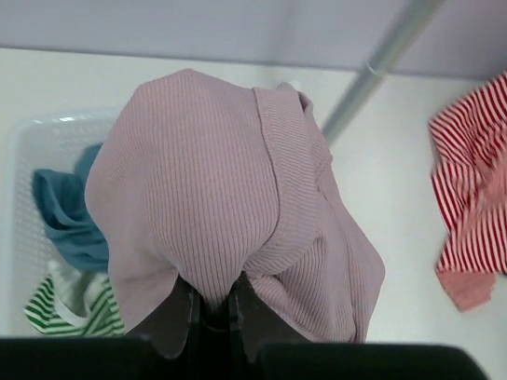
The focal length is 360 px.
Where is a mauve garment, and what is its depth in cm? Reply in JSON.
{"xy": [212, 186], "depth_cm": 11.7}
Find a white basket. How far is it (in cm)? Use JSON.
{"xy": [50, 142], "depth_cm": 47.7}
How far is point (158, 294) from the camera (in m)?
0.124
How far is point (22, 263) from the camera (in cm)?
41.8
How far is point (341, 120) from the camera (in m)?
0.409
